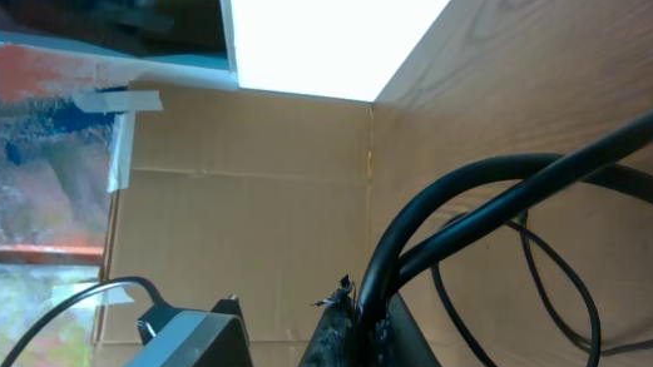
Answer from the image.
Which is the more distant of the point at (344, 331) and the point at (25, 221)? point at (25, 221)
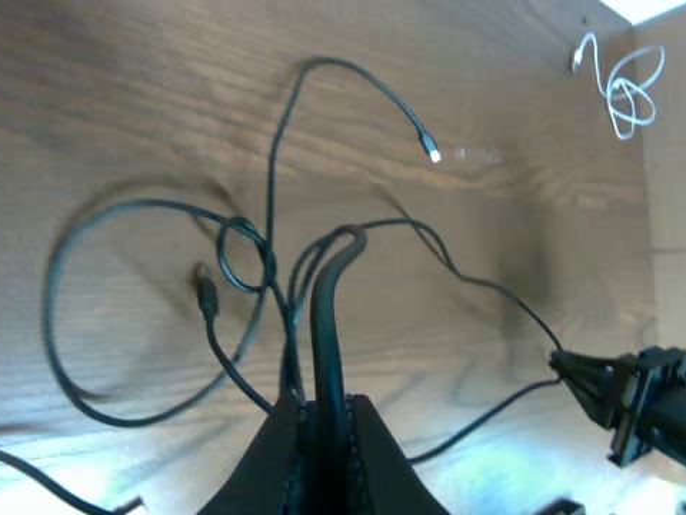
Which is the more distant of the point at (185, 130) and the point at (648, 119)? point at (648, 119)
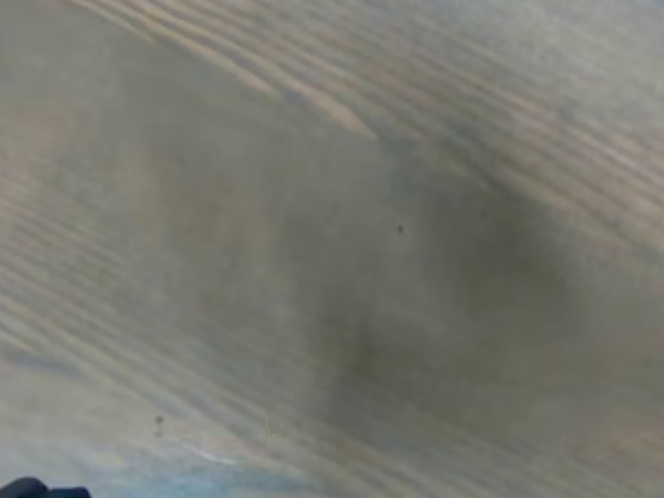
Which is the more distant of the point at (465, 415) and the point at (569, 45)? point at (569, 45)
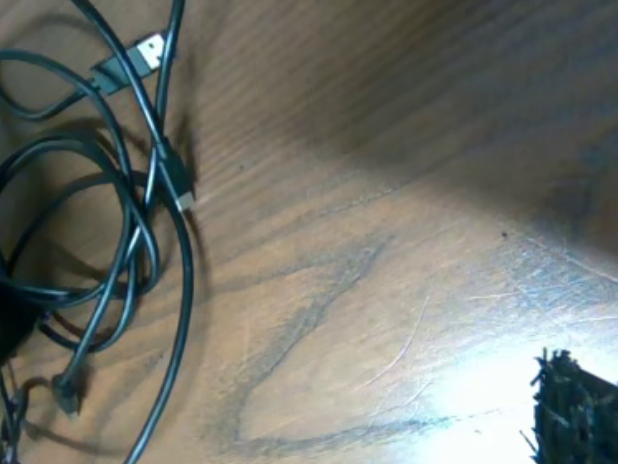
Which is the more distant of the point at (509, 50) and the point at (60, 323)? point at (60, 323)
